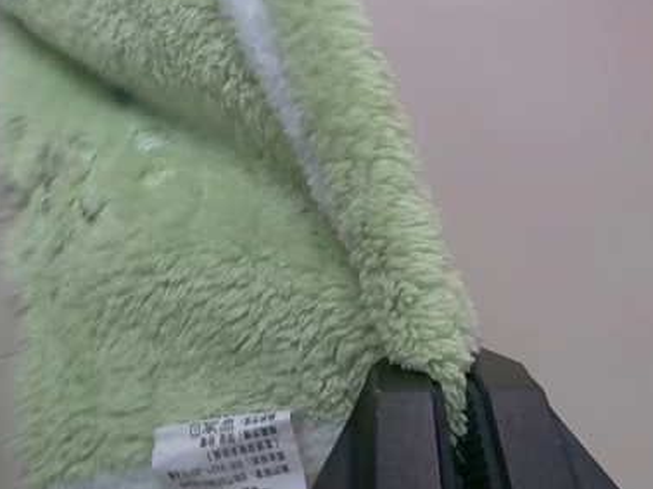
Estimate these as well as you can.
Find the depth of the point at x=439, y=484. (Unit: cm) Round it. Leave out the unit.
6
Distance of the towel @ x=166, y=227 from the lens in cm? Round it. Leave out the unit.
12
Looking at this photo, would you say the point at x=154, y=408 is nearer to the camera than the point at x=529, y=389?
no
